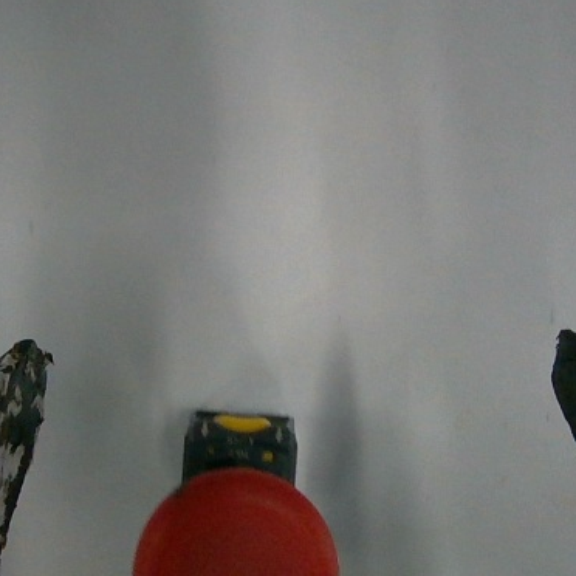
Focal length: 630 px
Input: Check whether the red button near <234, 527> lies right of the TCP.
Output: no
